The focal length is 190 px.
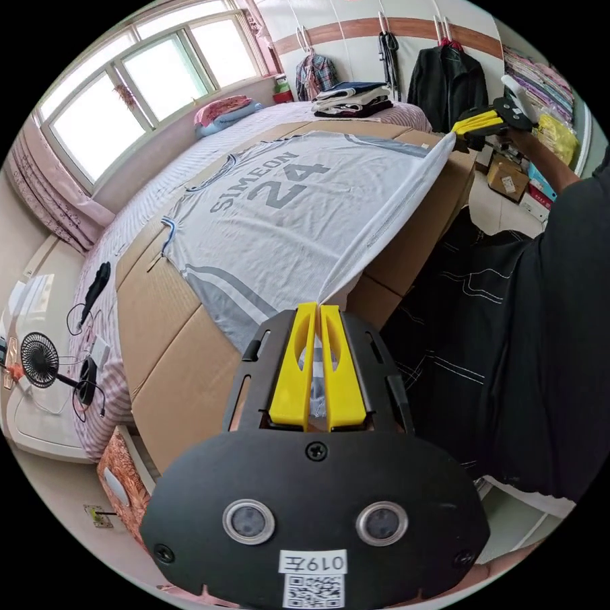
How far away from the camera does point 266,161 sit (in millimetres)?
630

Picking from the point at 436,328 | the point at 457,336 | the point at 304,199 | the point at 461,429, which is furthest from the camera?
the point at 304,199

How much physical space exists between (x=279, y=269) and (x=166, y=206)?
943mm

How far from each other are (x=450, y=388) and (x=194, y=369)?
45.0cm

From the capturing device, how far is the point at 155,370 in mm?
359

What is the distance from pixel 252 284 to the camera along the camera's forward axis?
1.199ft

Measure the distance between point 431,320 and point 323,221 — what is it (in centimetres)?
29.6

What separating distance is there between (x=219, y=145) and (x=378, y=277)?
1.764 metres

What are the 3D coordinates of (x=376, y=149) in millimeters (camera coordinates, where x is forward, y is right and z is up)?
(477, 233, 522)

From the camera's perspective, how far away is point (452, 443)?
0.178 m

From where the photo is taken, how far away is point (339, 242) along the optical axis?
352mm

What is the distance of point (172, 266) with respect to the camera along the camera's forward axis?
0.505 metres

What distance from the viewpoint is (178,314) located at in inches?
16.01

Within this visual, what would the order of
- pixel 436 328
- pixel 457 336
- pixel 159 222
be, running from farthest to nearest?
1. pixel 159 222
2. pixel 436 328
3. pixel 457 336

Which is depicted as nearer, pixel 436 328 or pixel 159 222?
pixel 436 328

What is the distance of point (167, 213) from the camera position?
733 mm

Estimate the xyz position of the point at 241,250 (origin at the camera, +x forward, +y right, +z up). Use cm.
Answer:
(41.7, -14.9, 12.6)

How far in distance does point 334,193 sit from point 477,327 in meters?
0.416

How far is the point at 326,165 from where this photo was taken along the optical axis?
0.489 metres

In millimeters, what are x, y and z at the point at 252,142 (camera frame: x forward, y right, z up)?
(844, -315, 950)

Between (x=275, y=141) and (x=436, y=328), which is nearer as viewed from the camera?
(x=436, y=328)

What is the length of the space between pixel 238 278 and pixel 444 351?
16.09 inches

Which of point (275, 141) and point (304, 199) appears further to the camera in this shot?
point (275, 141)
